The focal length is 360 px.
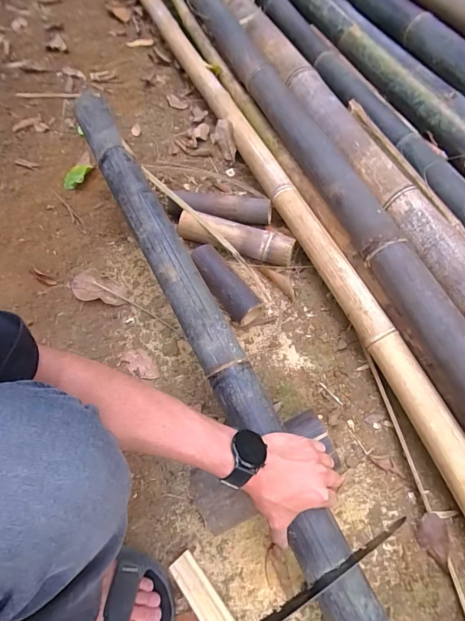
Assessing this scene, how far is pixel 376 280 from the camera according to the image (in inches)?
25.68

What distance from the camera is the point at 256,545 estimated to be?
1.761ft

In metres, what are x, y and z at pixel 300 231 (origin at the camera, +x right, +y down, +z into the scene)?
(0.143, -0.165, 0.742)

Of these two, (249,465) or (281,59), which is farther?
(281,59)

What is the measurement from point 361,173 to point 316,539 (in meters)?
0.710

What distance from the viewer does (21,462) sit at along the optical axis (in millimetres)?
189

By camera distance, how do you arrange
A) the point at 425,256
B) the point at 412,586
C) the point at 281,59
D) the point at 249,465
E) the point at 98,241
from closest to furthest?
the point at 249,465 → the point at 412,586 → the point at 425,256 → the point at 98,241 → the point at 281,59

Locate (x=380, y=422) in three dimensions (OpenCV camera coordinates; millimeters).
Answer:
(259, 195, 612)

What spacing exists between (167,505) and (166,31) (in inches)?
57.37

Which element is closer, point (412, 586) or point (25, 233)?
point (412, 586)

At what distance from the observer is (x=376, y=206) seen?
2.134 ft

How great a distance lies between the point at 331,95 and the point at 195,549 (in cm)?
103.8

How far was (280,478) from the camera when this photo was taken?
39.4cm

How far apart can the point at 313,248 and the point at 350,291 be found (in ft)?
0.419

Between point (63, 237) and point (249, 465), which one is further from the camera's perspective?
point (63, 237)

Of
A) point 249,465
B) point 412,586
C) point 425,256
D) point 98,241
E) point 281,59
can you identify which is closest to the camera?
point 249,465

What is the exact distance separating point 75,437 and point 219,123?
0.914m

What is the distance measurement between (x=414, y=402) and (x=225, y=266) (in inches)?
16.39

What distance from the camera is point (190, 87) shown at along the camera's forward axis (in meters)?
1.129

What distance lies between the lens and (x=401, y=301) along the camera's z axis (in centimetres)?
59.9

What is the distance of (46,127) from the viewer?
40.43 inches

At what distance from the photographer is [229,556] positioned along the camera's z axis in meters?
0.534

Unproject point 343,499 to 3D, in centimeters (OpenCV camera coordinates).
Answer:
(17.8, 30.2, 56.2)
